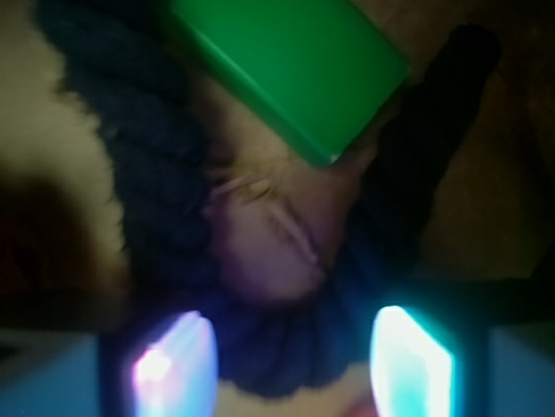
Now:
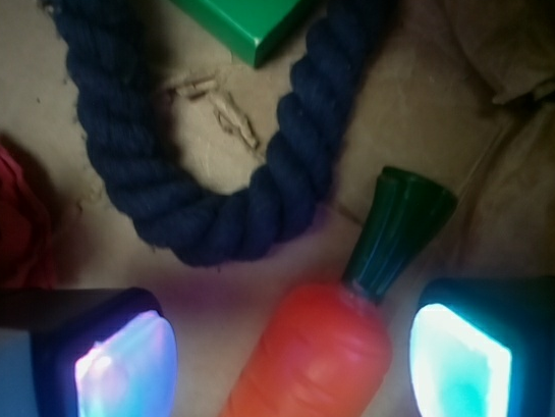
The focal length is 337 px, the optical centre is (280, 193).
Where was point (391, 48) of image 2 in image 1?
[460, 143]
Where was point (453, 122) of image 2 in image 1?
[517, 224]
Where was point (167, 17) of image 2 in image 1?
[214, 102]
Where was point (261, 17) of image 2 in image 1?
[335, 125]
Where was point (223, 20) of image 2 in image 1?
[290, 125]
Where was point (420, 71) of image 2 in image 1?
[487, 169]
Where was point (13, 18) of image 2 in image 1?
[20, 89]
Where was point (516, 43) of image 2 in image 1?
out of view
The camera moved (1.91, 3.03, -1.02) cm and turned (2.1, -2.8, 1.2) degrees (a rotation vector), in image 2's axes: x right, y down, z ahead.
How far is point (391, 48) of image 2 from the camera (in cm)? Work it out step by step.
In image 1: (460, 143)
Lens distortion: small
With the camera's turn undone = (460, 143) rotated by (-2.1, 2.8, -1.2) degrees = (480, 150)
Shift in y = 150 - 48 = 102 px
Pixels from centre = 150 - 193 = -43 px
Depth = (focal length * move down - pixels from centre * move ahead) / shift = (337 * 3.03 - (-43) * (-1.02)) / 102 = (1021.11 - 43.86) / 102 = 977.25 / 102 = 9.6 cm
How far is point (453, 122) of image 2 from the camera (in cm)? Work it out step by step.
In image 1: (517, 224)
Lens distortion: too large to triangulate
Estimated depth: about 9.5 cm
